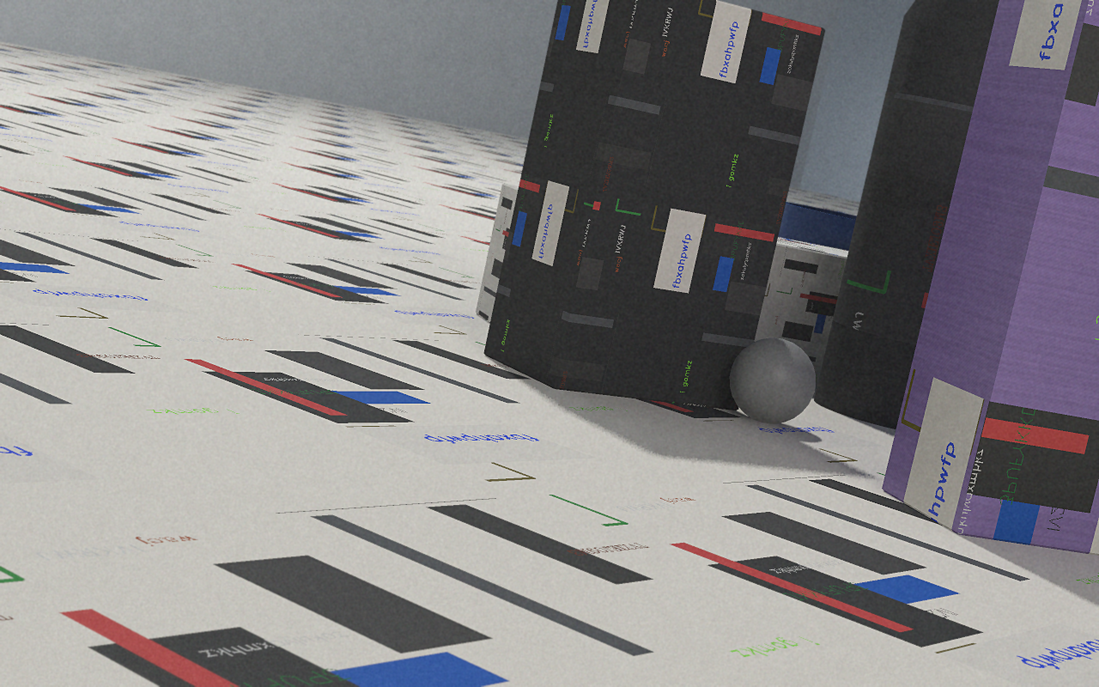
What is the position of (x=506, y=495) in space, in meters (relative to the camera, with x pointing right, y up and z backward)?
(-0.013, -0.044, -0.535)

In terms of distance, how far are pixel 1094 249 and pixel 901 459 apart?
0.342 feet

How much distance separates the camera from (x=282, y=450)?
20.90 inches

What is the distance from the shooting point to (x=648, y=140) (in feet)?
2.446

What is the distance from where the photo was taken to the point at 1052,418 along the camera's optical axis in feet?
2.046

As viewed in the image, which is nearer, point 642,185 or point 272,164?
point 642,185

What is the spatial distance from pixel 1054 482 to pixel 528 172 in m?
0.269

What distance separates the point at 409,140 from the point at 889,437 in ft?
7.503

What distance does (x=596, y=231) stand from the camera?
74.3 cm

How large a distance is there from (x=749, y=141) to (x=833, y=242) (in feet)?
0.790

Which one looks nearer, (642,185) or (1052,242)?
(1052,242)

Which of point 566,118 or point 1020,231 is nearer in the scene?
point 1020,231

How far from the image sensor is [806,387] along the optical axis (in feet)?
2.514

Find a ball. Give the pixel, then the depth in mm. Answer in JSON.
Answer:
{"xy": [772, 380], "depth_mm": 761}

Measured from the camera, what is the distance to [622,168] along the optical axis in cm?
74.2

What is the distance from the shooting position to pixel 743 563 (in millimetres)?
512

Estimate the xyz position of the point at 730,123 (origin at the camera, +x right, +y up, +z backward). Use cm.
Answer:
(7.5, 9.1, -76.3)

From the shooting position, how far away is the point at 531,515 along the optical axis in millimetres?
516
